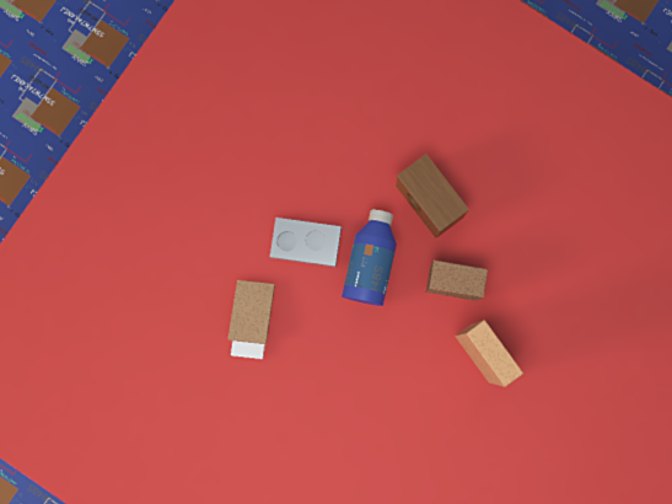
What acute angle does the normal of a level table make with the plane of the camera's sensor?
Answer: 81°
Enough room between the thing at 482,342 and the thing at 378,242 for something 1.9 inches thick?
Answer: yes
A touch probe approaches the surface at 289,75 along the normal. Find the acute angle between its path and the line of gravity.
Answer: 0°
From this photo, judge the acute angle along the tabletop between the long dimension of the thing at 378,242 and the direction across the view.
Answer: 77°
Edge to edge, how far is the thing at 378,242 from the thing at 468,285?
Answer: 1.9 inches
